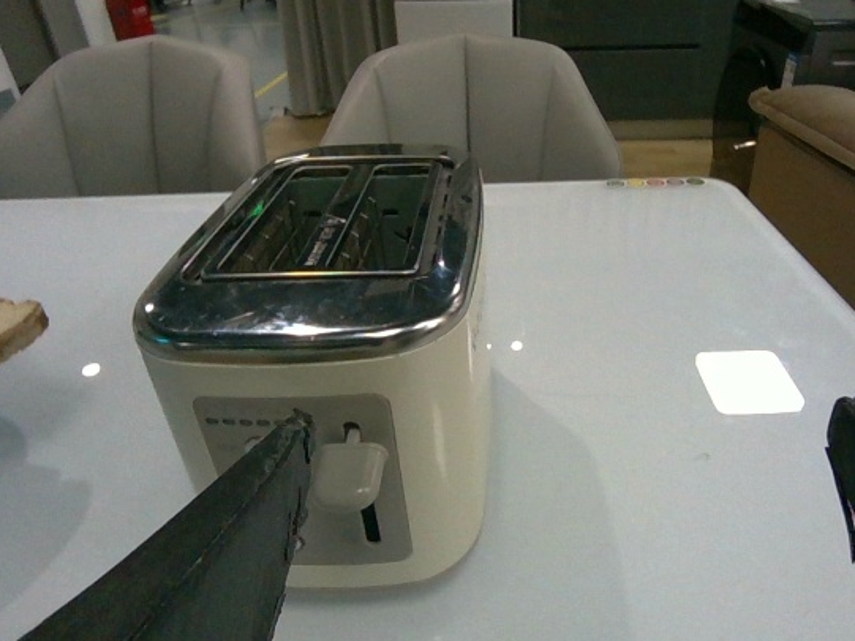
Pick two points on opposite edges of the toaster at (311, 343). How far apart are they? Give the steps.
True size ≈ 27.1 cm
Opposite edges: (303, 153), (323, 587)
Apparent size = sqrt((323 - 303)^2 + (587 - 153)^2) = 434 px
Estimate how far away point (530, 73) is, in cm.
99.6
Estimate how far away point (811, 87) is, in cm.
151.0
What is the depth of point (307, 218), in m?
0.422
